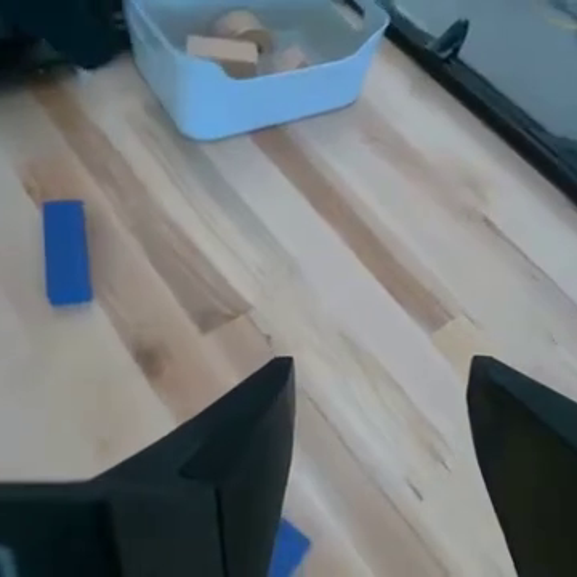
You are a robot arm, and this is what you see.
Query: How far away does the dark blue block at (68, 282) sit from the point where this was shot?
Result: 32.1cm
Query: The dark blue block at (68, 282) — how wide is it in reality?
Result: 2.5cm
